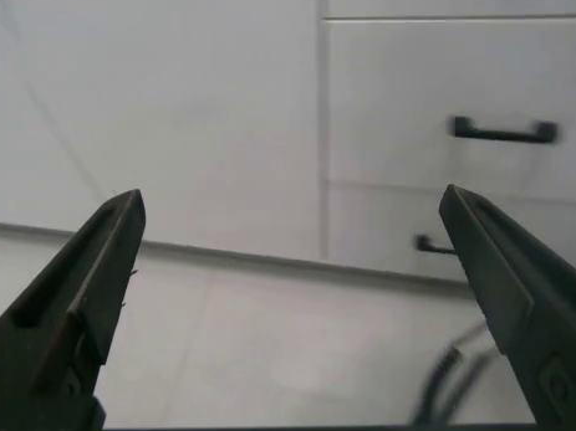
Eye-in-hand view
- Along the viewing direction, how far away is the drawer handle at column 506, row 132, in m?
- Approximately 0.423 meters.
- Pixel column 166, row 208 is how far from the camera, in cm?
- Approximately 65.6 centimeters.
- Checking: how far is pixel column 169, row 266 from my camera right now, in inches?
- Approximately 32.7 inches.
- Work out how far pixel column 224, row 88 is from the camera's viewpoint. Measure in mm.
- Approximately 457 millimeters.
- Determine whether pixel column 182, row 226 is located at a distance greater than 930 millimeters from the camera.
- No.
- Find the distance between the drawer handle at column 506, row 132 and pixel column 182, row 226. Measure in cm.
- Approximately 49.4 centimeters.
